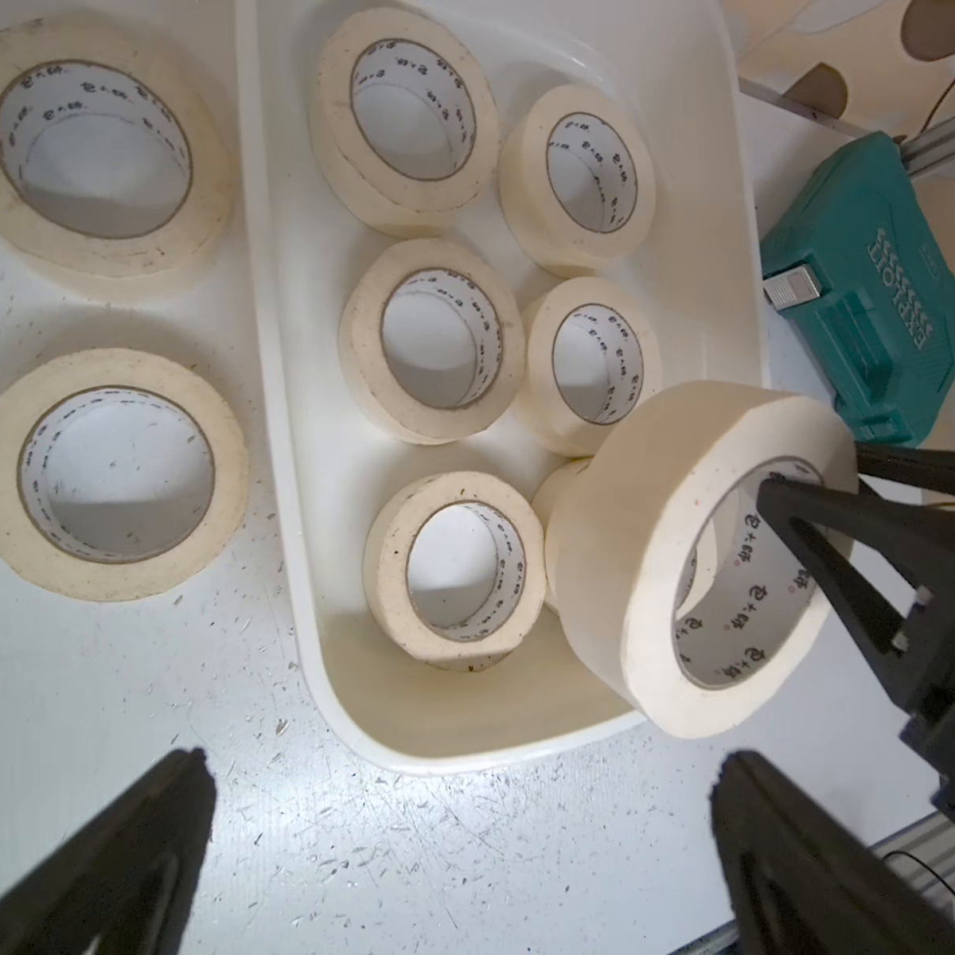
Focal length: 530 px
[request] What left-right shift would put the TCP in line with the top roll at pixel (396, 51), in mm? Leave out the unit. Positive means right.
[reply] -41
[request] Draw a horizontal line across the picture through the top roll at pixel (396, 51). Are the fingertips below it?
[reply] yes
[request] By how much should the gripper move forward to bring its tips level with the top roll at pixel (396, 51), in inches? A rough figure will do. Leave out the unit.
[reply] 13
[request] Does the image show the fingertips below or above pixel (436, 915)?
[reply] above
